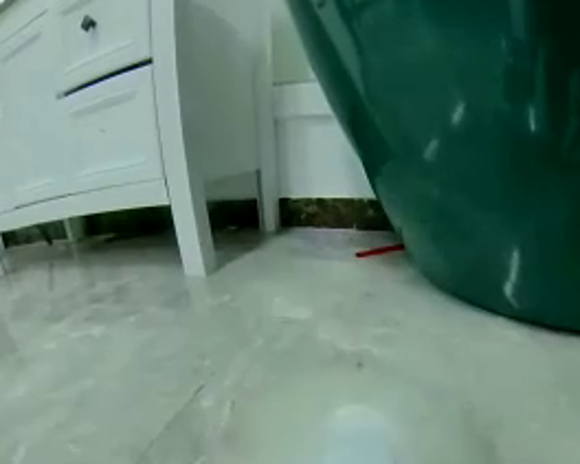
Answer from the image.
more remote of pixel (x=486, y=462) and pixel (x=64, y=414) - pixel (x=64, y=414)
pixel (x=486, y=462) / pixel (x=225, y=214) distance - 107 cm
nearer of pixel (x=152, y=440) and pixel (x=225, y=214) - pixel (x=152, y=440)
